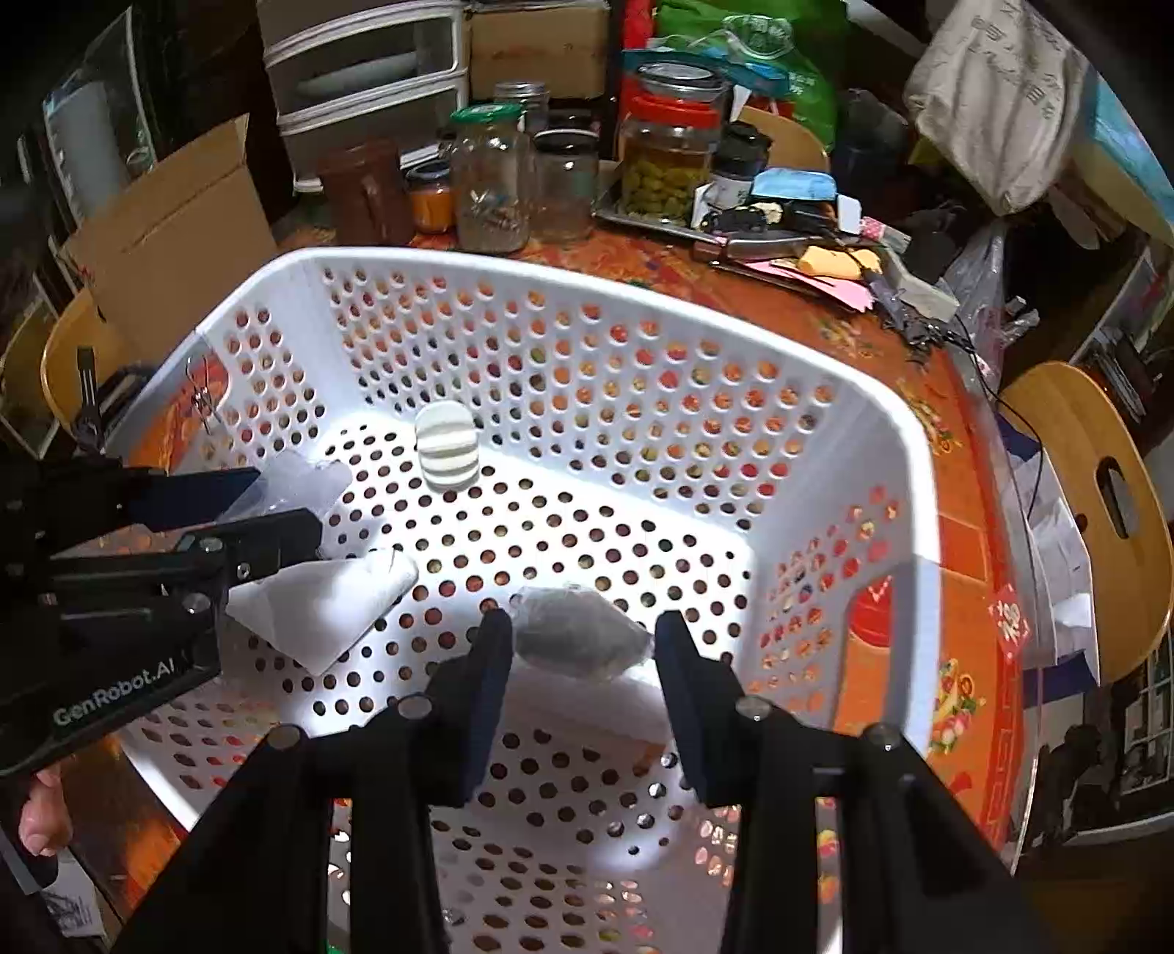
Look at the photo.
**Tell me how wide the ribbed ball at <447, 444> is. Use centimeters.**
Around 3.2 cm, I'd say.

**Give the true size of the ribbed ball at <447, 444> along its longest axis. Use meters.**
Around 0.046 m, longest side.

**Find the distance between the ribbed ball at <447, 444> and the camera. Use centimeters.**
The ribbed ball at <447, 444> sits about 21.0 cm away.

